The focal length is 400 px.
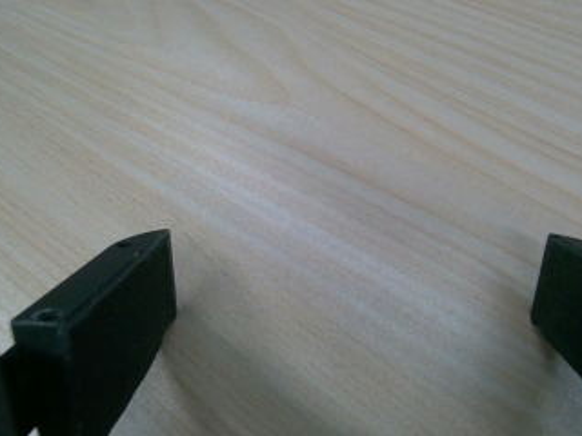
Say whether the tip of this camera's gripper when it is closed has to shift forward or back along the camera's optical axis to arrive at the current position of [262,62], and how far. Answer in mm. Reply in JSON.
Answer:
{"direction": "forward", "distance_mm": 30}

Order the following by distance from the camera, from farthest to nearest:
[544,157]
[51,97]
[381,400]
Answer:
[51,97] → [544,157] → [381,400]

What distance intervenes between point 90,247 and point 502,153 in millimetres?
124

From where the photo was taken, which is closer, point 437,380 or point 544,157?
point 437,380

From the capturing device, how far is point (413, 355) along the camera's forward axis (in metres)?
0.093

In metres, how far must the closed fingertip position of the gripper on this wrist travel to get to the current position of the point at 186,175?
0.051

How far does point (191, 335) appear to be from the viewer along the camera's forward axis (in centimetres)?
9.8

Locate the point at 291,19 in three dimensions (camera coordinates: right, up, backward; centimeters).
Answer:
(0.1, 7.7, -15.2)

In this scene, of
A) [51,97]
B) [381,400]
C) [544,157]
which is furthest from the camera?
[51,97]

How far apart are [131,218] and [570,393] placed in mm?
119

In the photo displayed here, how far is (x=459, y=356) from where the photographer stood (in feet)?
0.300

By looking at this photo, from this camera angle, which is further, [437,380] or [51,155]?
[51,155]

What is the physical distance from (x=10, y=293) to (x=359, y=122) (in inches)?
4.30

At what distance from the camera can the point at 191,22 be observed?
15.4 centimetres

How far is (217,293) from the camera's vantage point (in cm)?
10.3

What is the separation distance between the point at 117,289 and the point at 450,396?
7.4cm

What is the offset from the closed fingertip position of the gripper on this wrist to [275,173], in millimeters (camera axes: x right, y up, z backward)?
(-20, 20, -7)

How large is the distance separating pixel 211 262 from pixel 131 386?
0.133 feet

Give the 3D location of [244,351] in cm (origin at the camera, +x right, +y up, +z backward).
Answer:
(-1.1, -3.2, -9.6)

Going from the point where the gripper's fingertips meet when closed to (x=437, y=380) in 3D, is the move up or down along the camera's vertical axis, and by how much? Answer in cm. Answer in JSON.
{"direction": "down", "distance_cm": 3.1}

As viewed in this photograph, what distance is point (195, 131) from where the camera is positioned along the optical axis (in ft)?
0.420

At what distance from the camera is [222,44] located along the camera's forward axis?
0.147 m

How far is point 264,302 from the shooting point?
101 mm

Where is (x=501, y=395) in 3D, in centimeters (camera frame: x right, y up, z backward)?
(4.8, -4.1, -8.7)

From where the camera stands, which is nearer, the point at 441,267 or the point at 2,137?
the point at 441,267

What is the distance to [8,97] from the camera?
139 mm
